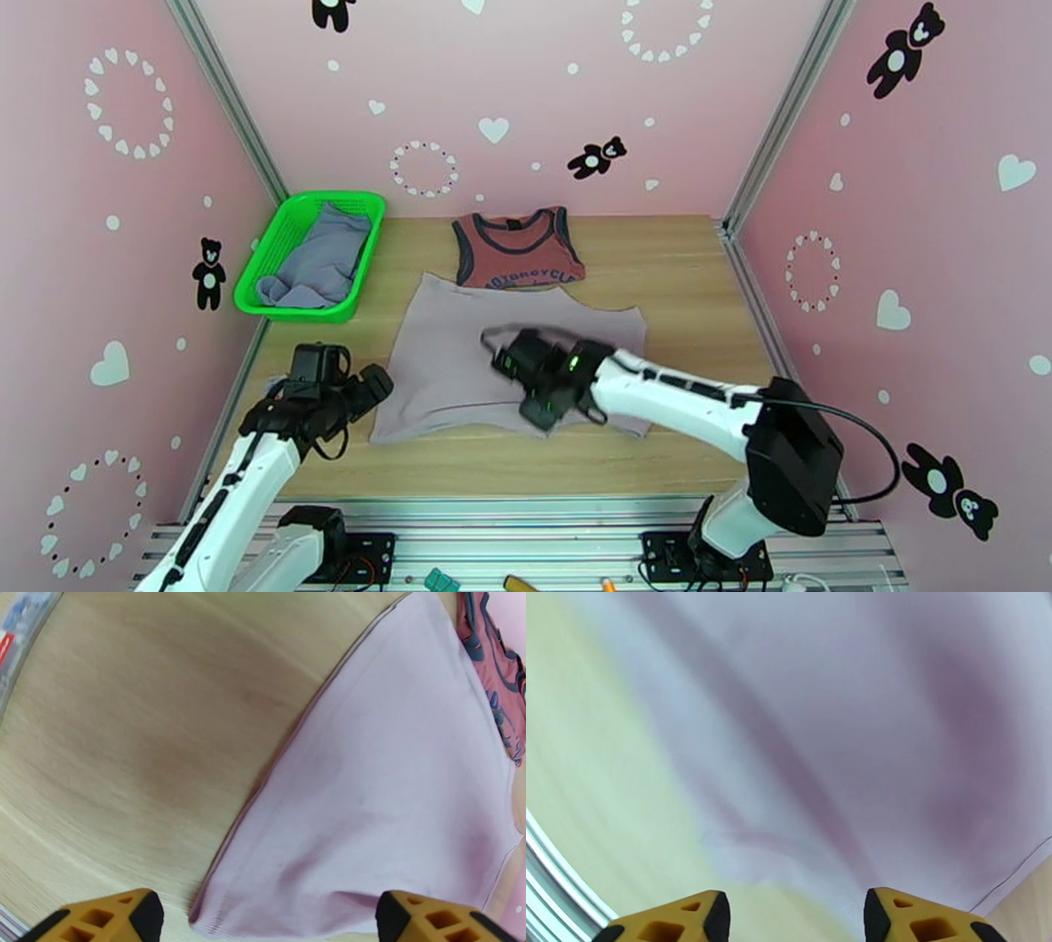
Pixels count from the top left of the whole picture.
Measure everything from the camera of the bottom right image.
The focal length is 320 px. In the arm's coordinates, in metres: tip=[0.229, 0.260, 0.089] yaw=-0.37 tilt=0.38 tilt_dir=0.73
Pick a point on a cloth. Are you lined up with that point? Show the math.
Cloth: pixel (842, 701)
Where the gripper would land: (768, 816)
Offset right in the picture ≈ 0.042 m
Offset up in the picture ≈ 0.063 m
Picture right, in the arm's axes = (cos(yaw), sin(yaw)) = (cos(-0.37), sin(-0.37)) = (0.932, -0.362)
Picture up, in the arm's axes = (-sin(yaw), cos(yaw)) = (0.362, 0.932)
Move = offset right × picture right + offset up × picture up = 0.042 × (0.932, -0.362) + 0.063 × (0.362, 0.932) = (0.062, 0.044) m
New position = tip + move = (0.229, 0.260) + (0.062, 0.044) = (0.291, 0.304) m
Length of the move = √(0.062² + 0.044²) = 0.076 m
Lined up (within 0.02 m)? 0.076 ≥ 0.02, so no
